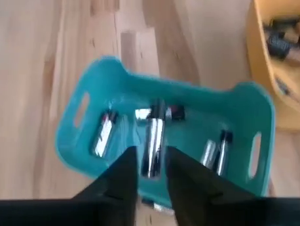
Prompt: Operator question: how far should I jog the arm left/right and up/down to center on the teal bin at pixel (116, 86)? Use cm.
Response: 2.7cm to the left and 1.0cm up

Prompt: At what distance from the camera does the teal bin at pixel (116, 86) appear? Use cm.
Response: about 22.0cm

